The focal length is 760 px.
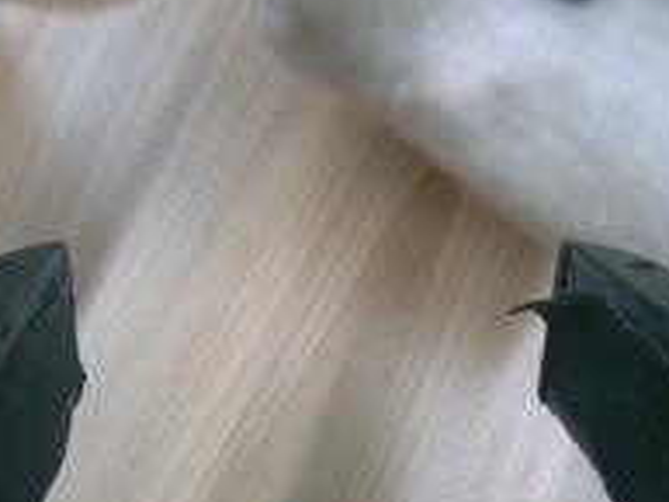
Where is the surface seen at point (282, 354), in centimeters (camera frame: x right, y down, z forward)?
(-1.1, 2.1, 14.9)

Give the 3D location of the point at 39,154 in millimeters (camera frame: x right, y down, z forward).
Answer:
(-64, -21, 160)

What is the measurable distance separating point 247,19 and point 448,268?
0.244ft

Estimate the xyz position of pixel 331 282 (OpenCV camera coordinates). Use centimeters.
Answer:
(-0.1, 0.7, 15.6)

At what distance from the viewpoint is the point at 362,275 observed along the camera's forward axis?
0.157 m

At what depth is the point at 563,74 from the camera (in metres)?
0.120

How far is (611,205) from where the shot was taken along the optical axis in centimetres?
11.0

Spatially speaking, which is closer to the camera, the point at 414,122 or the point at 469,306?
the point at 414,122

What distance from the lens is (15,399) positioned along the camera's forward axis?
76mm

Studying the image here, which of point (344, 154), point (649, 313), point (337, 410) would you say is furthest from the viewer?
point (344, 154)

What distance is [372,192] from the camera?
16.4cm

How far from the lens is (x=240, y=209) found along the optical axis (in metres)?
0.160

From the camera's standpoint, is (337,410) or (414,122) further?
(337,410)

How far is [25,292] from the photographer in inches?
3.34

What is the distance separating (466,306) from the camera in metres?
0.157

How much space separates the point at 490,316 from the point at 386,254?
2.5cm

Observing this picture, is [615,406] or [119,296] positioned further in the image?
[119,296]

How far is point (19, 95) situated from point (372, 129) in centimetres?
7.9

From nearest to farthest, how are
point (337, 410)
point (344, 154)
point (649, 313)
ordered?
point (649, 313), point (337, 410), point (344, 154)

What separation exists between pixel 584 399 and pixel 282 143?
0.092 meters

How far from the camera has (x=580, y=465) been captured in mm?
147

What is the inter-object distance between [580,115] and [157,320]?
0.281 ft

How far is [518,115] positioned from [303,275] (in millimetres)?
56
